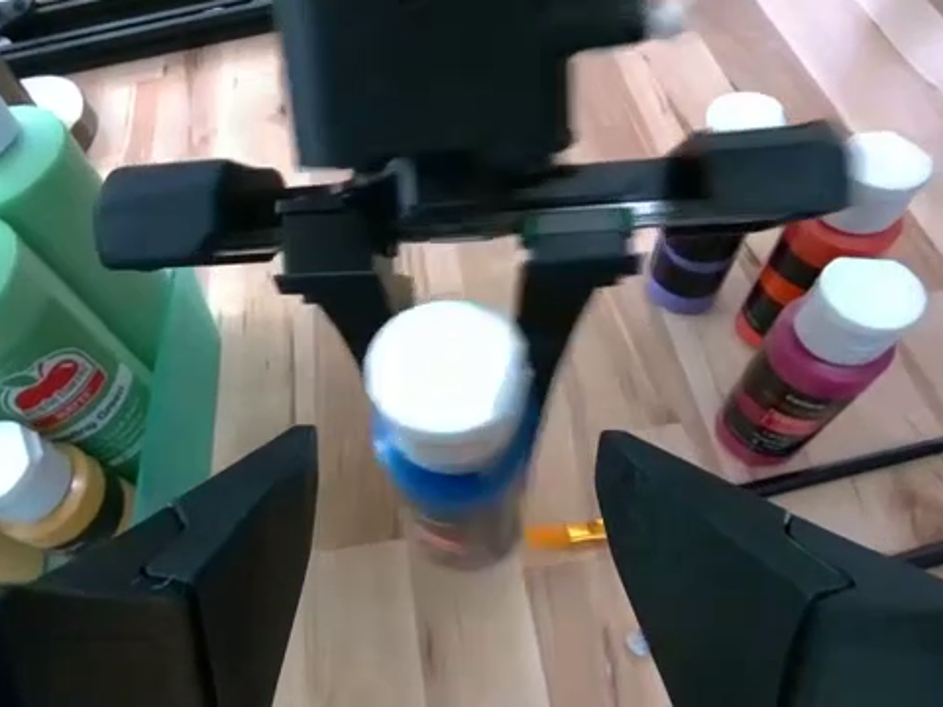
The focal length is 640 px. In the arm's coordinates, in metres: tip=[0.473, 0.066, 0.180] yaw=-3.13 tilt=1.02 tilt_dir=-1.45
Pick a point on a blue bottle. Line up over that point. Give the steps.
Blue bottle: pixel (446, 442)
Where the gripper would land: (461, 470)
Error right in the picture ≈ -0.002 m
Error up in the picture ≈ 0.003 m
Picture right, in the arm's axes = (cos(yaw), sin(yaw)) = (cos(-3.13), sin(-3.13)) = (-1.000, -0.012)
Picture up, in the arm's axes = (-sin(yaw), cos(yaw)) = (0.012, -1.000)
Move = error right × picture right + error up × picture up = -0.002 × (-1.000, -0.012) + 0.003 × (0.012, -1.000) = (0.002, -0.003) m
New position = tip + move = (0.473, 0.066) + (0.002, -0.003) = (0.475, 0.063) m
Distance to move = √(0.002² + (-0.003)²) = 0.004 m
Lined up already (within 0.02 m)? 0.004 < 0.02, so yes
